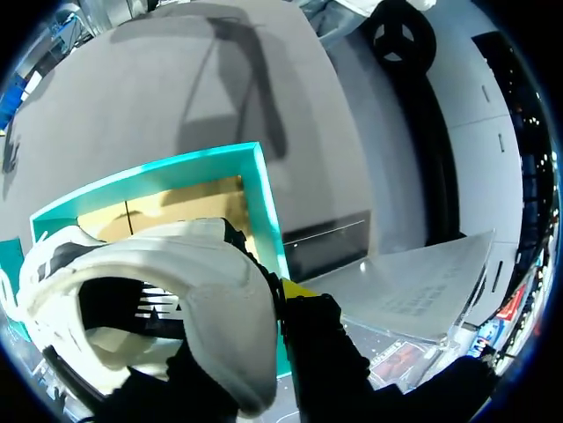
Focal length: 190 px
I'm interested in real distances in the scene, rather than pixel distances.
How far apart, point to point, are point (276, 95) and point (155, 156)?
258 millimetres
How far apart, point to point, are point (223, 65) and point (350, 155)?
338 millimetres
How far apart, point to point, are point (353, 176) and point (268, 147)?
191 millimetres
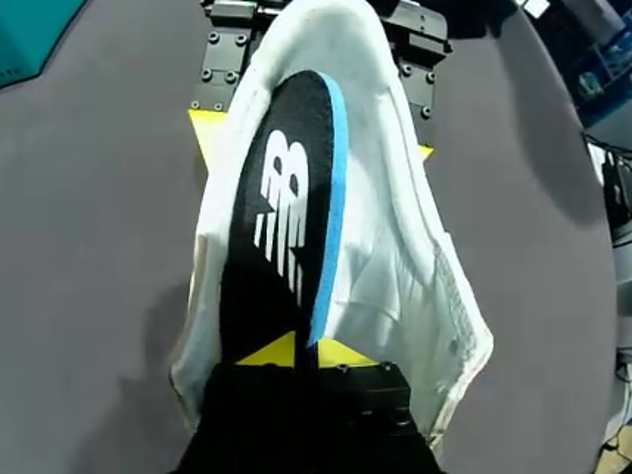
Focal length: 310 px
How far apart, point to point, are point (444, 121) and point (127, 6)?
329 millimetres
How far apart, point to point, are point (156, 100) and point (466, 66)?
275 millimetres
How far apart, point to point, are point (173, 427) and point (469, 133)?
300 millimetres
